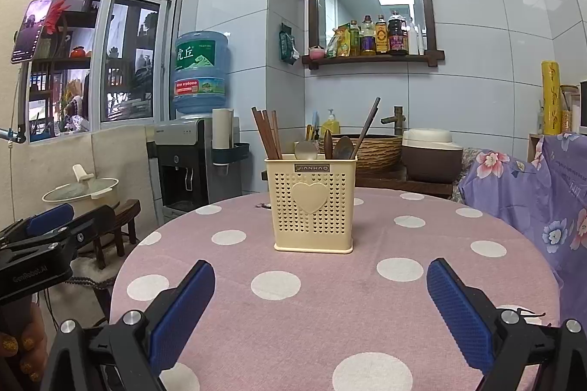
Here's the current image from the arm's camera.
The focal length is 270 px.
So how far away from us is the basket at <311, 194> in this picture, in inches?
approximately 16 in
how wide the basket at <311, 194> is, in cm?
approximately 13 cm
